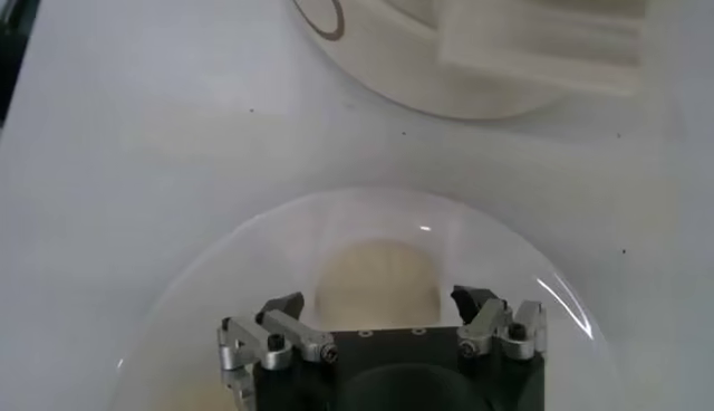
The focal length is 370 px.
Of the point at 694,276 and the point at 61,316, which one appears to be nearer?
the point at 61,316

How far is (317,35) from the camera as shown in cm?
25.0

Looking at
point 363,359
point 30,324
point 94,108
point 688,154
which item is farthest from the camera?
point 688,154

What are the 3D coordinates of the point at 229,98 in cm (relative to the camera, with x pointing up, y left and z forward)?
(7.7, 9.2, 25.6)

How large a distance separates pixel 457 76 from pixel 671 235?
0.21 meters

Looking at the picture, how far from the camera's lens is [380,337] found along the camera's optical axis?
154 millimetres

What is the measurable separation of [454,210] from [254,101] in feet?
0.51

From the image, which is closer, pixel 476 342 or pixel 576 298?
pixel 476 342

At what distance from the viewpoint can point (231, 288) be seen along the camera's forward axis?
0.23m

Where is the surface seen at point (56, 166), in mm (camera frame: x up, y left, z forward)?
(28, 198, 237)

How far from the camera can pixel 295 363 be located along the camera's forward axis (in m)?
0.14

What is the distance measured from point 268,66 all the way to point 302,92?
3.1 centimetres

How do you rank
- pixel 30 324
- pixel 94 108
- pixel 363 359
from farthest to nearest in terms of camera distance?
pixel 94 108 > pixel 30 324 > pixel 363 359

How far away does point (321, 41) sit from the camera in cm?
25.2

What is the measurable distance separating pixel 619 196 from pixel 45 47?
0.42 meters

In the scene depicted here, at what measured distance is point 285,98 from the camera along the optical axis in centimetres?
26.0

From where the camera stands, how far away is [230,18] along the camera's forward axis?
26.7 centimetres

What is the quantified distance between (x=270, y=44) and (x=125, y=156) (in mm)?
126

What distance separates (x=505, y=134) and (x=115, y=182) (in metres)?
0.27

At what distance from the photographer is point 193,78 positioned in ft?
0.84

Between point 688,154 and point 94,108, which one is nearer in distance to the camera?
point 94,108

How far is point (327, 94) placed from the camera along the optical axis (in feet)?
0.86

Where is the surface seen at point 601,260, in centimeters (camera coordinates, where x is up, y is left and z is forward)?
(-3.6, -17.2, 26.2)
